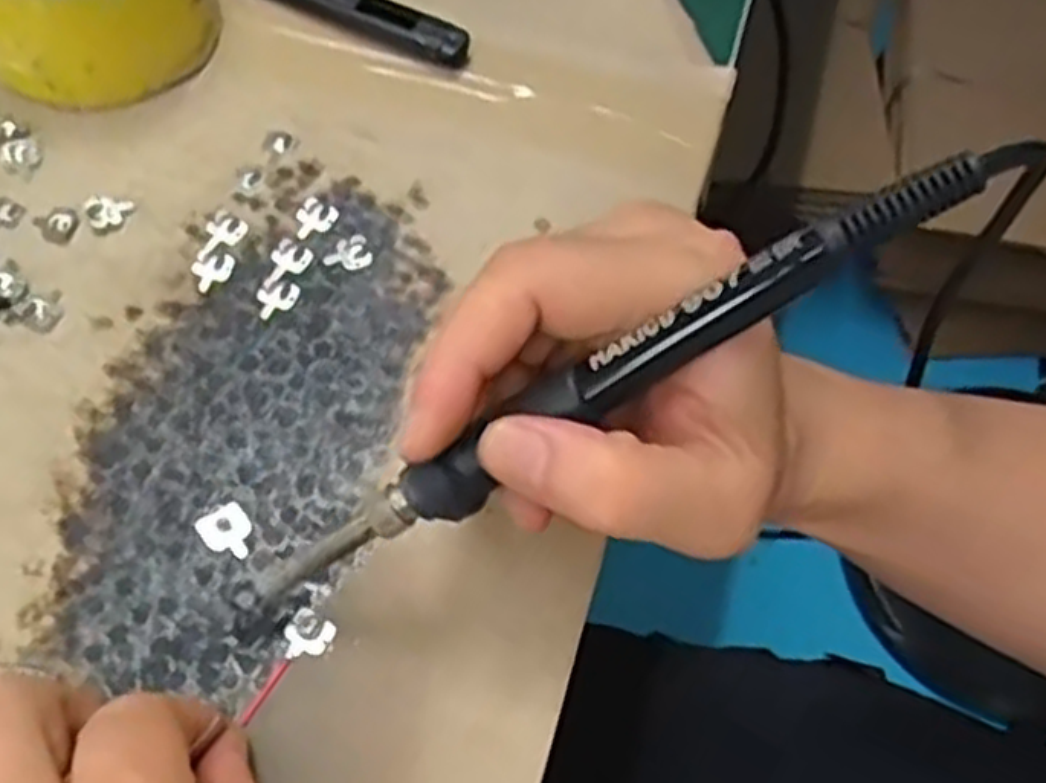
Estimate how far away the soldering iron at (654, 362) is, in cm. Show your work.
Edges: (260, 601), (964, 155)
True span across the view ≈ 19.6 cm
Span in the image = √((964 − 260)² + (601 − 155)²) = 833 px
Focal length ≈ 1040 px
Depth = focal length × true span / span in the image = 1040 × 19.6 / 833 = 24.5 cm
